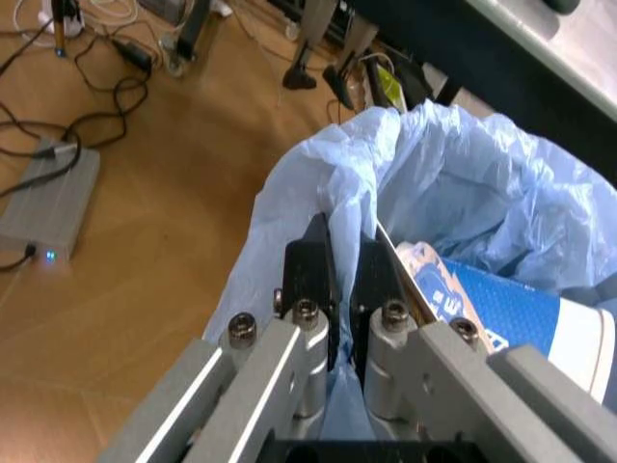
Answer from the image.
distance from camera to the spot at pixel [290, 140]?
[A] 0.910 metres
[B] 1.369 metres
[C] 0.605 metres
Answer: B
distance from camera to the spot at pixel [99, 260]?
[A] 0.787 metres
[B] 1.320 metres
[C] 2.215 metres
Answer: A
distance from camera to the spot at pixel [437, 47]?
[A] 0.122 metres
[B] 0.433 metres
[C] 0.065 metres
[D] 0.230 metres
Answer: D
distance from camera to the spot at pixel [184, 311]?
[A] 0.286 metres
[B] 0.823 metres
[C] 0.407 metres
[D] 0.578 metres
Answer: B
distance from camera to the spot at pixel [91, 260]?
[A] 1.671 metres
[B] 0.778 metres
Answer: B
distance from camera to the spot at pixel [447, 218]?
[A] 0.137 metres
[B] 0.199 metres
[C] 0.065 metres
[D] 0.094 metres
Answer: B
